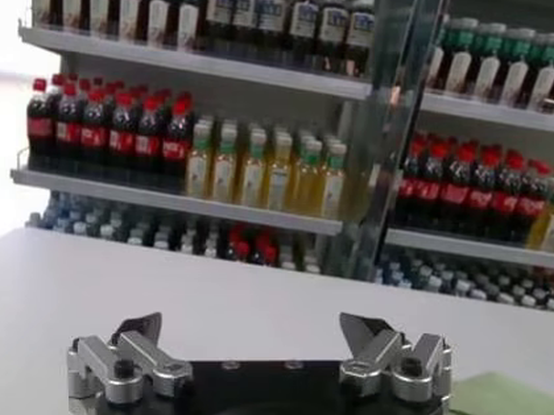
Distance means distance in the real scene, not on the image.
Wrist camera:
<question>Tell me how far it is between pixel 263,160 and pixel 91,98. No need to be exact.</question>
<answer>roughly 47 cm</answer>
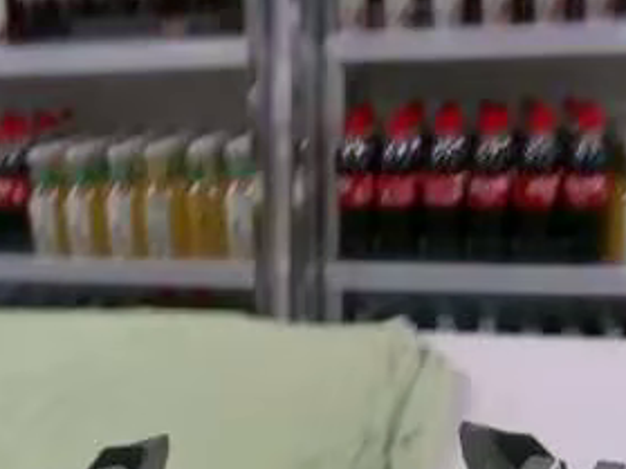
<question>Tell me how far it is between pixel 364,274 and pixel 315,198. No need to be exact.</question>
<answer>roughly 16 cm</answer>
